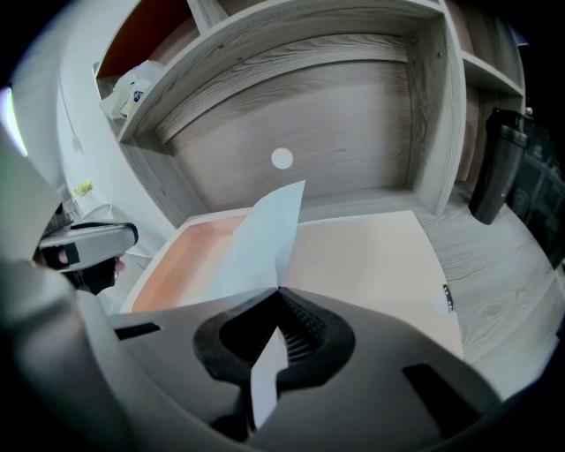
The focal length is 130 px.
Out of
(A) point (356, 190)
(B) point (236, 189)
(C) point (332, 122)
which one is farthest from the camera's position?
(B) point (236, 189)

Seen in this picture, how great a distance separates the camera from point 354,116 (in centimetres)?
19.6

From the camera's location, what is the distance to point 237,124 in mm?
244

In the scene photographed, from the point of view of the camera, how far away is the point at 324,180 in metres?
0.302

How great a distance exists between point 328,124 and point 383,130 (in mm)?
116

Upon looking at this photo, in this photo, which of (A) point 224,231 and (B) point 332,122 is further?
(A) point 224,231

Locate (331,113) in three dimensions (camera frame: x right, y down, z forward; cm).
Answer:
(9.7, -21.3, 20.3)

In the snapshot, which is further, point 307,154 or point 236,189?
point 236,189

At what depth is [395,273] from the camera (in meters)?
0.139

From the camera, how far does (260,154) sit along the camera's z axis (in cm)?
28.4

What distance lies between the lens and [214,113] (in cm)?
22.7

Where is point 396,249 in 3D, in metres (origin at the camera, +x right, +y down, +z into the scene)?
(0.170, 0.037, 0.159)

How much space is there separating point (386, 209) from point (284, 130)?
0.262 meters

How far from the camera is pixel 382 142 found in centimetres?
21.4

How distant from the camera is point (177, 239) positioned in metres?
0.260

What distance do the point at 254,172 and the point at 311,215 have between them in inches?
6.90

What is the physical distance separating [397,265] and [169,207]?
0.503 meters
